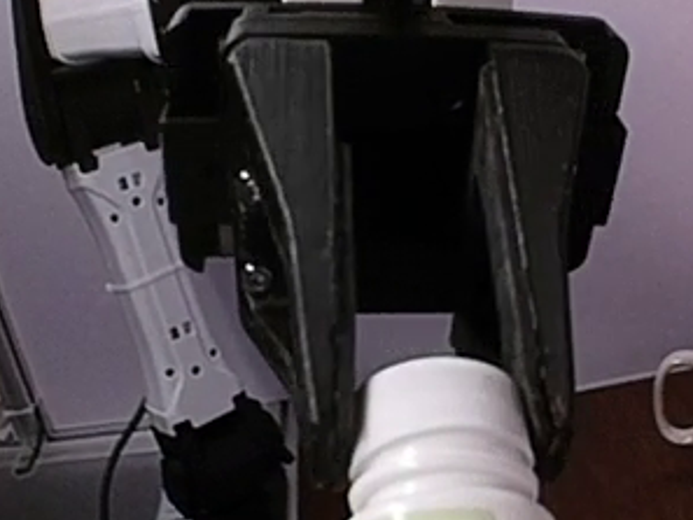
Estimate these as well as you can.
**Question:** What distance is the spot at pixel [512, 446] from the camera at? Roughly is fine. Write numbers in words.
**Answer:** ten centimetres

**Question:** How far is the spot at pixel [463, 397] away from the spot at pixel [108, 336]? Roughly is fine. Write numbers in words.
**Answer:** seventy-three centimetres

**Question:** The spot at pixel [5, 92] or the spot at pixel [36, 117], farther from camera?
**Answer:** the spot at pixel [5, 92]

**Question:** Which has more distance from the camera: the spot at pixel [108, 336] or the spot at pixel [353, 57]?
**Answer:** the spot at pixel [108, 336]

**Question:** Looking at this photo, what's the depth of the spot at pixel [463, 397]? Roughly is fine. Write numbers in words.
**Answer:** ten centimetres

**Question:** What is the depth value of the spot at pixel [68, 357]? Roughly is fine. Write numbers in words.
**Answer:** seventy-eight centimetres

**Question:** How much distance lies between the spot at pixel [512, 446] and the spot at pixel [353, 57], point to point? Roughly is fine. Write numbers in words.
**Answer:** eight centimetres

